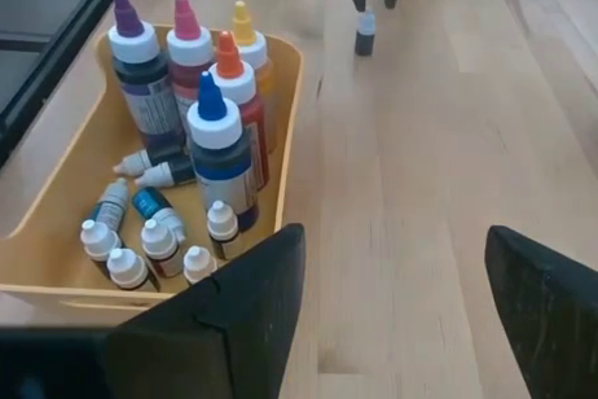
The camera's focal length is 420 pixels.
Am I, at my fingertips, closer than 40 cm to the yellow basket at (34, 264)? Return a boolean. True
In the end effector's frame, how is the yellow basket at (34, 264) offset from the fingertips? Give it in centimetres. 18.1 cm to the left, then 6.3 cm down, then 9.5 cm forward.
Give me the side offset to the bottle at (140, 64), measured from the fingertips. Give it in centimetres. 14.6 cm to the left.
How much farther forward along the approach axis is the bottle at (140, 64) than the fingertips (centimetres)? 17.4 cm.
